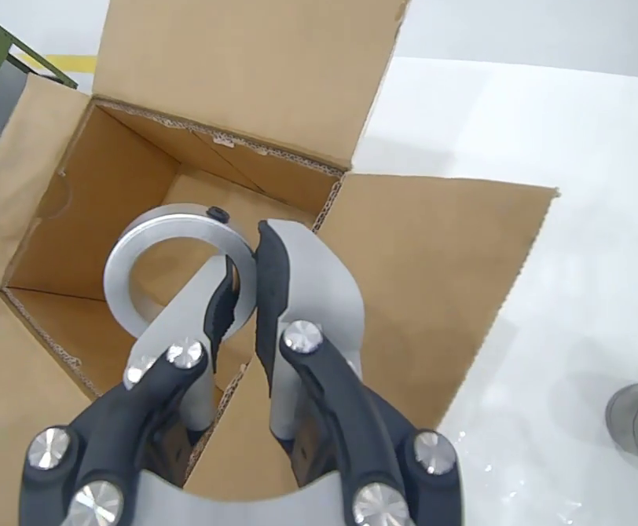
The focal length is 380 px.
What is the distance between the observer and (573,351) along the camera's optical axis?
0.316 m

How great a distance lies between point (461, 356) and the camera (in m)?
0.144

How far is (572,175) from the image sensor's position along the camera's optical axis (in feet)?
1.122

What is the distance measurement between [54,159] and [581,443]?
1.778ft

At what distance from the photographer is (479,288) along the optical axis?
0.482 feet

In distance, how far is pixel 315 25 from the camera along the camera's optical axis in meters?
0.230

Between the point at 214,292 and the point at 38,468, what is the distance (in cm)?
5.7

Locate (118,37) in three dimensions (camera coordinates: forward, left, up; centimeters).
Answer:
(32.2, 19.3, 21.9)

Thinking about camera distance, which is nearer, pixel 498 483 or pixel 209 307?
pixel 209 307

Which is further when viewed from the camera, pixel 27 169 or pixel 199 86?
pixel 27 169

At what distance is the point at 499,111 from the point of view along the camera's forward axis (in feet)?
1.232

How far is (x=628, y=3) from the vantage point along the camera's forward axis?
3.192 ft

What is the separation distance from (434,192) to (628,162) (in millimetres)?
262

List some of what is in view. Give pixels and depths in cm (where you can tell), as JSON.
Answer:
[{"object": "box", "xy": [254, 49], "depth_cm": 25.2}, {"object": "ring", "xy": [158, 240]}]

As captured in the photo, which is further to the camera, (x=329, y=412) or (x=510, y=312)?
(x=510, y=312)

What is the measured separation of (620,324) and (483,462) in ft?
0.497

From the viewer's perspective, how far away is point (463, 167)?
375mm

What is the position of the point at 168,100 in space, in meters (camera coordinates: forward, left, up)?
(0.295, 0.128, 0.138)
